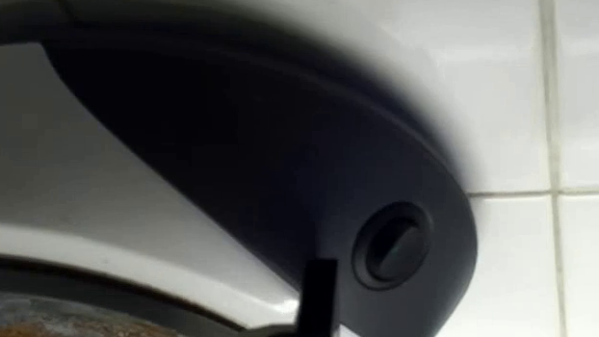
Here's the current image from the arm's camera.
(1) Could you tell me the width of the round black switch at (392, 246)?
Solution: 0.025 m
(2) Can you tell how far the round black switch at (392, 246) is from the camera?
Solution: 0.178 m
